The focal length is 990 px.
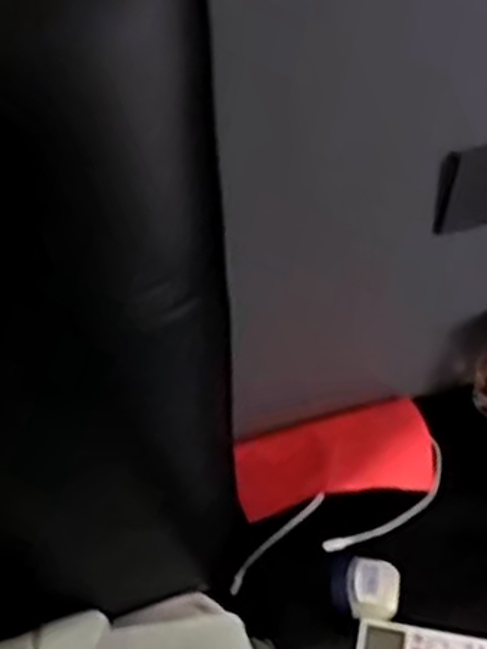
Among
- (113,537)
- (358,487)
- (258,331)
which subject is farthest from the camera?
(258,331)

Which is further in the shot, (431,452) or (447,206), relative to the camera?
(431,452)

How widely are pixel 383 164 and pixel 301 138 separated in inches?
3.16

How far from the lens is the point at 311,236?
3.242ft

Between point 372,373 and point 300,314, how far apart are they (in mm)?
109

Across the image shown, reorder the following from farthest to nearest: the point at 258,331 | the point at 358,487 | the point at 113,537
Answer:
the point at 258,331 > the point at 358,487 > the point at 113,537

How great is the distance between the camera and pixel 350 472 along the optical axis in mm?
942

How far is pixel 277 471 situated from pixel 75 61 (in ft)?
1.47

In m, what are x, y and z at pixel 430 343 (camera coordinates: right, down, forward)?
(0.194, 0.020, 1.040)

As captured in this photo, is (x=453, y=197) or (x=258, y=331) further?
(x=258, y=331)

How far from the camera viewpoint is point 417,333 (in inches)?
40.93

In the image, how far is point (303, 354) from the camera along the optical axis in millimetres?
1067

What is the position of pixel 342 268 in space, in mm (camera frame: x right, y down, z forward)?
(99, -55, 1012)

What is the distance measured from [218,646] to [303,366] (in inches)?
13.24

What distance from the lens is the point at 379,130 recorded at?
942 mm

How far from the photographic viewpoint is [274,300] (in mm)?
1027

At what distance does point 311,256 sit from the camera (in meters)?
1.00

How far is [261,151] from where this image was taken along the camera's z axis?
0.96 meters

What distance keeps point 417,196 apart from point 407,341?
0.521ft

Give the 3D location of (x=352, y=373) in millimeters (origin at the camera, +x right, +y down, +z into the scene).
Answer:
(118, 53, 1078)

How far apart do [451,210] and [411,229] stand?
4.69 inches

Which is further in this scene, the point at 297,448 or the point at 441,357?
the point at 441,357

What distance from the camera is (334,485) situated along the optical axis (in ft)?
3.05
